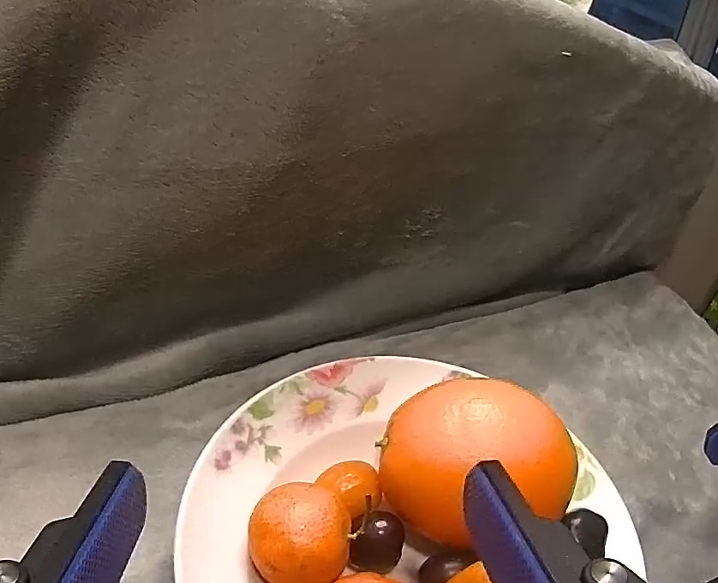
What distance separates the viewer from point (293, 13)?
0.516 feet

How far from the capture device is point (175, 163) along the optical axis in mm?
170

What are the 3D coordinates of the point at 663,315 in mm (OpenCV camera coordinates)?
(250, 15, 378)

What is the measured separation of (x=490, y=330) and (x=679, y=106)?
0.22 m

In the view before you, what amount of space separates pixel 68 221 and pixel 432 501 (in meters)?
0.16

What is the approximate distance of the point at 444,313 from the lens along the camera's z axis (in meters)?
0.32

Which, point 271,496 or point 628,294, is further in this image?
point 628,294

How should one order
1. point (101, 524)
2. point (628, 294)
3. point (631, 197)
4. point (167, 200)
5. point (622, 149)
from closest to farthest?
point (101, 524) < point (167, 200) < point (622, 149) < point (631, 197) < point (628, 294)

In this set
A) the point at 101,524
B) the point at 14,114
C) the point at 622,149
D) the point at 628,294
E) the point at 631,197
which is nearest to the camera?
the point at 101,524

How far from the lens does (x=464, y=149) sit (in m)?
0.24

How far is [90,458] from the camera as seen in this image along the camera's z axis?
183mm

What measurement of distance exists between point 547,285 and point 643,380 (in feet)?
0.32

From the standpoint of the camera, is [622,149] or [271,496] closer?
[271,496]

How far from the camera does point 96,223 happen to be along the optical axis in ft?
0.56

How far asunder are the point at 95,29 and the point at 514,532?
17.3cm

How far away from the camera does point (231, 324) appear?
0.24 meters

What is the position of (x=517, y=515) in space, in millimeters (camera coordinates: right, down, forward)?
(31, 41, 89)

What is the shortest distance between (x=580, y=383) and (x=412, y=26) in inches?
8.55

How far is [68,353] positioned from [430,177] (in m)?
0.18

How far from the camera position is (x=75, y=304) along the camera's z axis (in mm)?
187

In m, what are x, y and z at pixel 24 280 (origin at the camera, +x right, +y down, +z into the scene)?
(-0.127, -0.006, 0.171)

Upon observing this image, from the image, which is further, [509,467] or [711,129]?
[711,129]

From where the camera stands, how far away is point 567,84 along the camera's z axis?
250 millimetres
